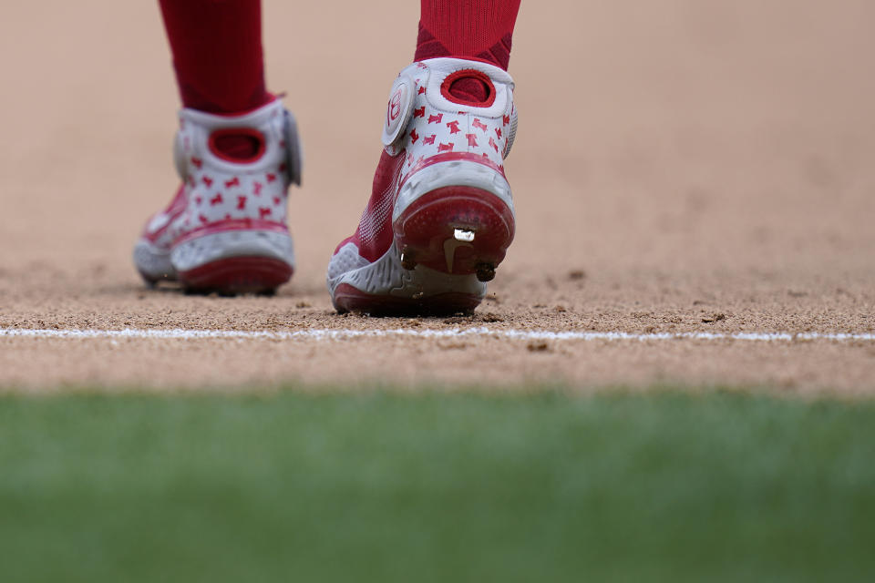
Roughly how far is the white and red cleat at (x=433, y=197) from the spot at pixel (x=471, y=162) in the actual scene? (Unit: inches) 1.5 inches.
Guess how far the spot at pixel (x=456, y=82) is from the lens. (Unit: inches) 44.9 inches.
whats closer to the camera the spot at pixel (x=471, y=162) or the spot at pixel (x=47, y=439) The spot at pixel (x=47, y=439).
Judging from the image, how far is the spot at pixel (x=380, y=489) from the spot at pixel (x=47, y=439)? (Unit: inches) 7.5 inches.
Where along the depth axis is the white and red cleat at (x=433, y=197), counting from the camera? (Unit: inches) 42.0 inches.
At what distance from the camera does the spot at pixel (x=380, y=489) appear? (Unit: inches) 31.4 inches.
